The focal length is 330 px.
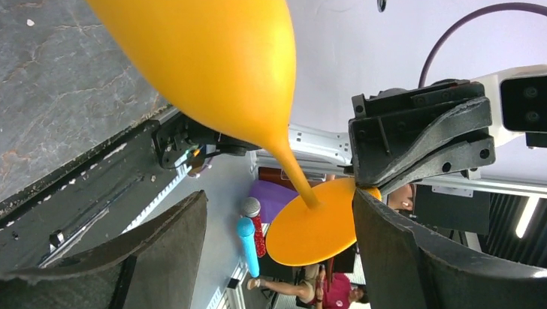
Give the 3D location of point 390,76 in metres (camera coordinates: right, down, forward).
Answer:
(0.275, -0.185, 0.754)

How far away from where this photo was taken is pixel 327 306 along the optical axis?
379.7 cm

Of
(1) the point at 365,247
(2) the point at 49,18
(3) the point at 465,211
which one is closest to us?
(1) the point at 365,247

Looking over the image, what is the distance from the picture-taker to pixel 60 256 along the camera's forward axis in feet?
1.249

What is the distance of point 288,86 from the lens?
0.153m

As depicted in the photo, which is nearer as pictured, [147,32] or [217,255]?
[147,32]

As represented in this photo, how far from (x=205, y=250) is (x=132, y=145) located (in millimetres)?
333

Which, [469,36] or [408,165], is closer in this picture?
[408,165]

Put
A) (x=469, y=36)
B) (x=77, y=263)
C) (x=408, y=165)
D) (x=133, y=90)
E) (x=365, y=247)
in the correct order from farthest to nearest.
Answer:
(x=469, y=36) → (x=133, y=90) → (x=408, y=165) → (x=365, y=247) → (x=77, y=263)

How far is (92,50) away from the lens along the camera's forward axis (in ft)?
1.305

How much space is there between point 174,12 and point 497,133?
26.0 cm

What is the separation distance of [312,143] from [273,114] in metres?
0.432

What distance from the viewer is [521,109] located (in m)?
0.236

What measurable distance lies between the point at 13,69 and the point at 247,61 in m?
0.305

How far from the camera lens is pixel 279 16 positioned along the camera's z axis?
0.137m

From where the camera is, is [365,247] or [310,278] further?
[310,278]

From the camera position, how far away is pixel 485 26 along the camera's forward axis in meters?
0.648

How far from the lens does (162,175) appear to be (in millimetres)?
549

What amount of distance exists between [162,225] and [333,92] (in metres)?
0.764

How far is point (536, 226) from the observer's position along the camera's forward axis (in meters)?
2.955

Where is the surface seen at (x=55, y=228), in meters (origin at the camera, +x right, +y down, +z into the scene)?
(-0.247, 0.084, 0.374)

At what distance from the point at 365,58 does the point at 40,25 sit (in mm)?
620

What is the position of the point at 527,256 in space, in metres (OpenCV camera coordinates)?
(2.464, 0.986, 3.045)
